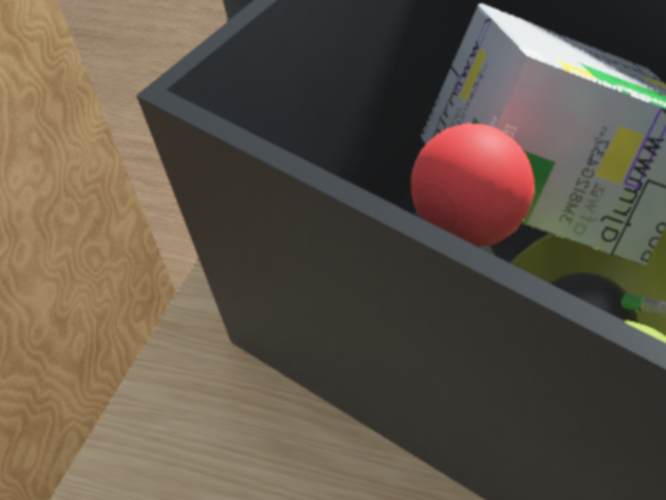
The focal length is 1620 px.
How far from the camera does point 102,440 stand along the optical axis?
1.046m

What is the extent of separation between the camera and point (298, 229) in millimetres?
892

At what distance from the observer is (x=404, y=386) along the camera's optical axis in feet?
3.046

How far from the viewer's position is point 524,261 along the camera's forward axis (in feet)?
3.305

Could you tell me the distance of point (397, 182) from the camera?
1128 millimetres

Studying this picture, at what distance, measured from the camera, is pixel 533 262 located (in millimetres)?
1011

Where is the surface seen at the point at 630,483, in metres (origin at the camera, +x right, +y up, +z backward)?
(0.150, -0.117, -0.810)

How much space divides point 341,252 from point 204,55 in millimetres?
156

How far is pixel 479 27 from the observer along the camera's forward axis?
98.3 cm

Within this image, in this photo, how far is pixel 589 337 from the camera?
2.445 feet

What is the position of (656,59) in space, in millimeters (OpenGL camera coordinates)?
(210, 123, -1050)

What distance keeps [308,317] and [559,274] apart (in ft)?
0.557
